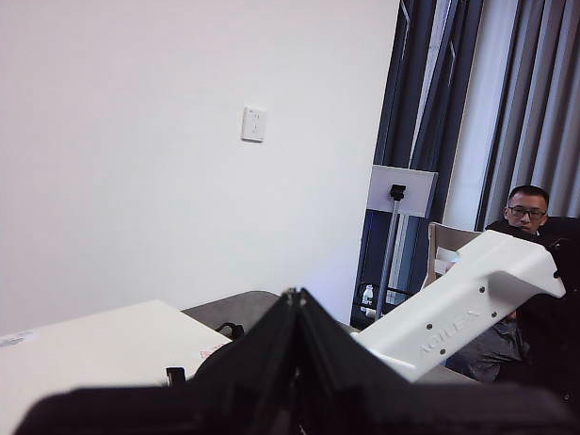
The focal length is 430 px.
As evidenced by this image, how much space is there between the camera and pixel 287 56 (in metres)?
1.270

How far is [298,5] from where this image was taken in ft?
4.114

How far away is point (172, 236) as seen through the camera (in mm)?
1074

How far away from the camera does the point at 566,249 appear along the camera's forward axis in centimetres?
33.3

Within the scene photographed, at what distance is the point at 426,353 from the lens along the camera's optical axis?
322 millimetres

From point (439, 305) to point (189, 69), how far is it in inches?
34.42

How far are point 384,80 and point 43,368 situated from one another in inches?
63.84

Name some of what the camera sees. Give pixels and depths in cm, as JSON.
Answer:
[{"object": "wall socket", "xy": [253, 124], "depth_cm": 122.2}]

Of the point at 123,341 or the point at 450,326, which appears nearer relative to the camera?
the point at 450,326

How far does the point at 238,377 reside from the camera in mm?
81

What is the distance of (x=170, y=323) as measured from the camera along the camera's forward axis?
0.608m

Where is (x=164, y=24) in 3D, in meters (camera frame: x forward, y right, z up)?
(0.932, -0.271, 0.419)

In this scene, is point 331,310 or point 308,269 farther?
point 331,310

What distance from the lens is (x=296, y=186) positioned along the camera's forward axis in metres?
1.446

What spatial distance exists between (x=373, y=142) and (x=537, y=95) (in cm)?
210.5

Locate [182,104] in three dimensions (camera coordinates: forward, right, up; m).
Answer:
(1.013, -0.254, 0.265)

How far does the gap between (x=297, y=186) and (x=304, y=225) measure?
16.4 centimetres

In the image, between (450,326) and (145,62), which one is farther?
(145,62)
